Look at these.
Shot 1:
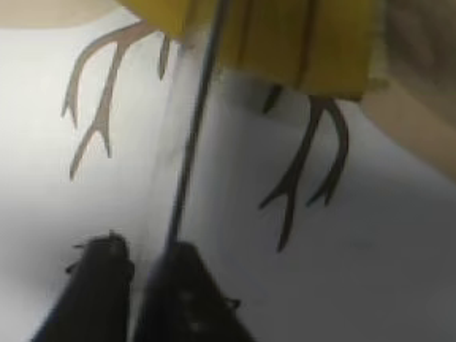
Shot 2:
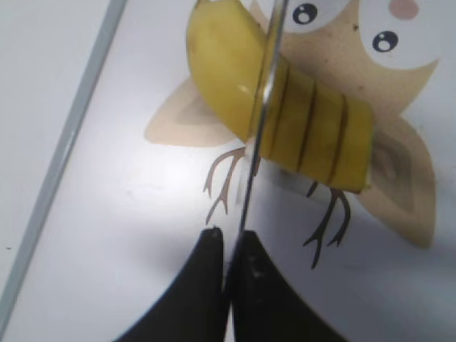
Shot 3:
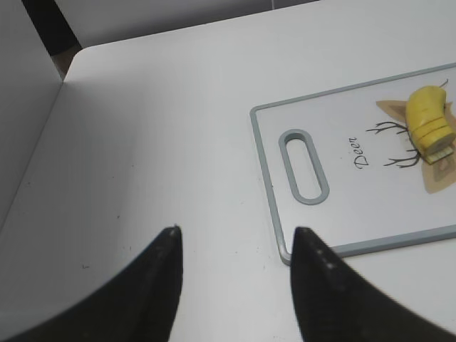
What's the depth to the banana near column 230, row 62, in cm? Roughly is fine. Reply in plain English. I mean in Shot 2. I'd say 14 cm.
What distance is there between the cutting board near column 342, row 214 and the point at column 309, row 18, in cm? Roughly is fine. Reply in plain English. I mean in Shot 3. They're about 38 cm apart.
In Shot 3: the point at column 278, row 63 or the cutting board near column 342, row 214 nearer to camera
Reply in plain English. The cutting board near column 342, row 214.
